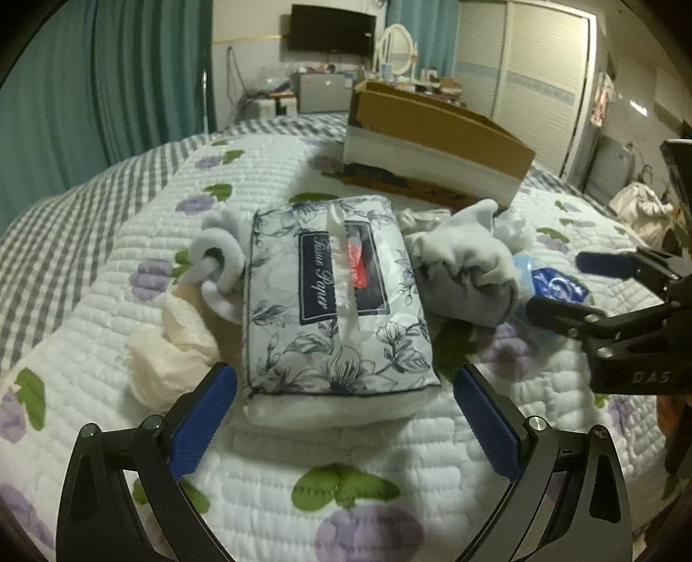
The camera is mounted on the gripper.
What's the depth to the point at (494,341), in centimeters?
14.5 centimeters
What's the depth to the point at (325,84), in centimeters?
137.6 centimeters
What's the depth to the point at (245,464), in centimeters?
10.9 centimeters
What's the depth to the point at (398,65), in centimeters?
167.7 centimeters
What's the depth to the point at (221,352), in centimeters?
13.9 centimeters
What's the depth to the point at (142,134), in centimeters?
127.7 centimeters
